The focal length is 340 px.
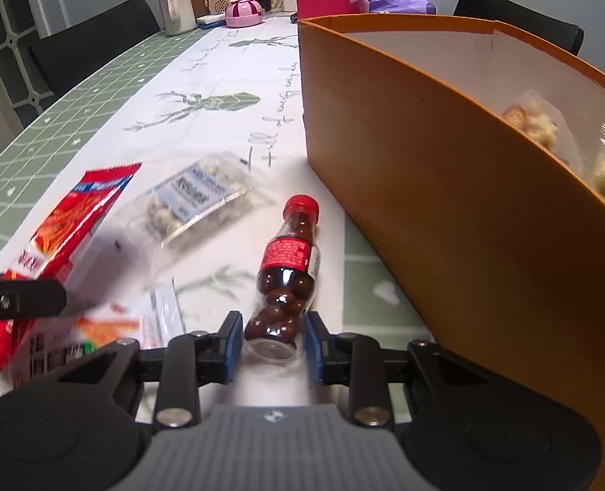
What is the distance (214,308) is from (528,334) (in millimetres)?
156

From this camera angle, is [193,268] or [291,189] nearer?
[193,268]

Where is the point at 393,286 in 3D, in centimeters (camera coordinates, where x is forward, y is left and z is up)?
(18.8, -5.2, -2.3)

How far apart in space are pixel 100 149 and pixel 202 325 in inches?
10.44

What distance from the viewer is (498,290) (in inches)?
4.36

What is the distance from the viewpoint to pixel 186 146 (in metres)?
0.297

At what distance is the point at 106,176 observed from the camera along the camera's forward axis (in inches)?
6.83

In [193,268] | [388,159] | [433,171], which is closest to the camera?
[433,171]

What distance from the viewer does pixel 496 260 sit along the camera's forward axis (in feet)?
0.354

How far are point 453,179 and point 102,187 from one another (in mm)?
177

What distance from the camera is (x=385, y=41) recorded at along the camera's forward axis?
21.7 cm

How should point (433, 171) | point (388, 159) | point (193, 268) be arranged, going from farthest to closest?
point (193, 268), point (388, 159), point (433, 171)

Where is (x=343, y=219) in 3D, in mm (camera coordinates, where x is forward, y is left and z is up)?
(225, -27, 17)

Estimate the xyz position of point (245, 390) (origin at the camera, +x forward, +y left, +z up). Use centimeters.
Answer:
(15.1, 2.7, -7.0)

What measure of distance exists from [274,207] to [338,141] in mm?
66

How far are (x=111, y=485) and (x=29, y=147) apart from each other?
0.519m

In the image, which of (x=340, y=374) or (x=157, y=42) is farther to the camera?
(x=157, y=42)

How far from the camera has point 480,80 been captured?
279 mm

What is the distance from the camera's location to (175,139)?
1.012 ft

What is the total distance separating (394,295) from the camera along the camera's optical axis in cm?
18.4

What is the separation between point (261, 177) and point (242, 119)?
0.107 meters

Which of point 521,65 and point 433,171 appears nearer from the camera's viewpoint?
point 433,171

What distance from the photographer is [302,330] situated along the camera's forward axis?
0.450 ft
